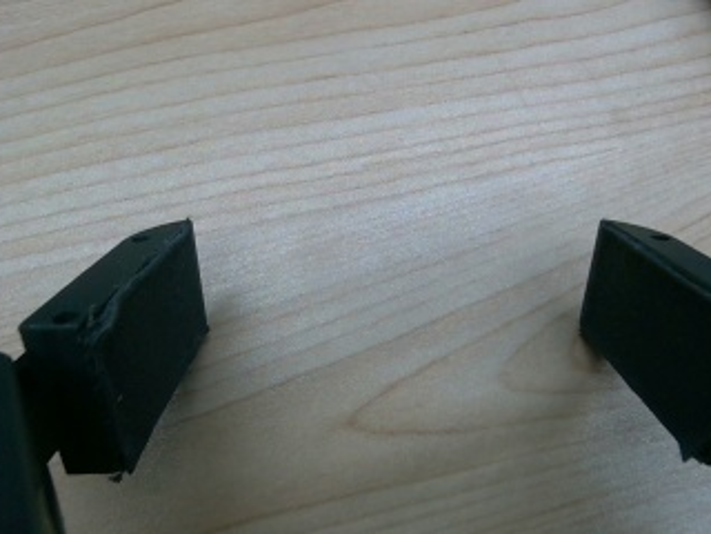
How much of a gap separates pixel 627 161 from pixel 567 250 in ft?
0.106

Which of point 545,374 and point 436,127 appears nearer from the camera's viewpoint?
point 545,374

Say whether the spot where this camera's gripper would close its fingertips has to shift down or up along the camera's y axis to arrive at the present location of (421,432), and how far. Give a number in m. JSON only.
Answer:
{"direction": "down", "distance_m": 0.037}

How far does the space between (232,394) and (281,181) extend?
0.166 ft

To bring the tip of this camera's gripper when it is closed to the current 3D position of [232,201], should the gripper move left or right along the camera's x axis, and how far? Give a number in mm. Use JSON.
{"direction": "left", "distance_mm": 36}

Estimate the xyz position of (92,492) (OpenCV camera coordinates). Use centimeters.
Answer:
(-4.8, 4.1, 8.9)

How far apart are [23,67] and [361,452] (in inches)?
5.21

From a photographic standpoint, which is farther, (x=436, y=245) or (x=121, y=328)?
(x=436, y=245)

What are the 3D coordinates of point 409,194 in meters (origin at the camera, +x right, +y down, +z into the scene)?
(0.013, -0.017, 0.115)

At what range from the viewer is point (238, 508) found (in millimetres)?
88

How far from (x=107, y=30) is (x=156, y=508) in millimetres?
125

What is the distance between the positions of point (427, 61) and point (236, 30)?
0.179 feet

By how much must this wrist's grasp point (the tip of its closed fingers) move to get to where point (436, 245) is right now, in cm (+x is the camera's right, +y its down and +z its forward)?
(1.1, 0.0, 0.2)

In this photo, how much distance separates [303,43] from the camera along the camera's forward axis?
0.442 feet

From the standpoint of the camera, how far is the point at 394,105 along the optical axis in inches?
4.97

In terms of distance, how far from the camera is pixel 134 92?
0.127m

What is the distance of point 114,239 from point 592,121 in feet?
0.400

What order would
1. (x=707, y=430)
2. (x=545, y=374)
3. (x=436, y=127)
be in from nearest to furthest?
(x=707, y=430), (x=545, y=374), (x=436, y=127)

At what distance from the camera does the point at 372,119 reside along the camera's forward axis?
0.408 ft

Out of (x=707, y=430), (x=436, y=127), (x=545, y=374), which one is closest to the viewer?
(x=707, y=430)

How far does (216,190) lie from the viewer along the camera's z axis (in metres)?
0.115

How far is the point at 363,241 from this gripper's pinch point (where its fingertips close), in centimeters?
0.6

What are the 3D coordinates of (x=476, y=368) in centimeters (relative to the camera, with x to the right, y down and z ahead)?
(2.5, 2.1, 9.9)

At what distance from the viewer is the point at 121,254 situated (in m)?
0.078

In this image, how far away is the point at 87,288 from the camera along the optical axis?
0.069 metres

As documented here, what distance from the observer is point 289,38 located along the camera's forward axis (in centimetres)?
13.5

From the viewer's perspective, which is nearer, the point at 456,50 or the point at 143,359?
the point at 143,359
